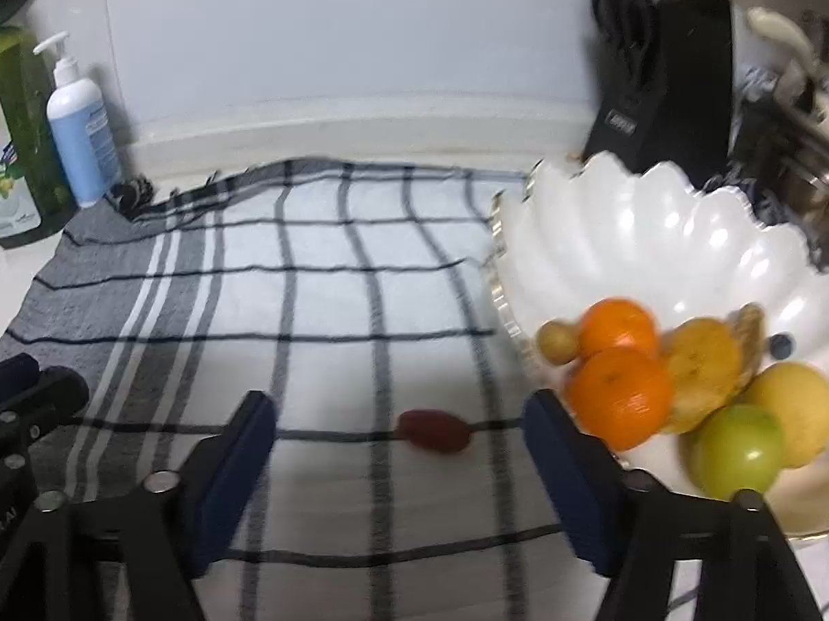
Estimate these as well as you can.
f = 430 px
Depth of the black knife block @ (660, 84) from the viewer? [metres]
around 0.298 m

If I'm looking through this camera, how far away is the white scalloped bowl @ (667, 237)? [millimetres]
around 275 mm

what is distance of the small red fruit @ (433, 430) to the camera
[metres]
around 0.180 m

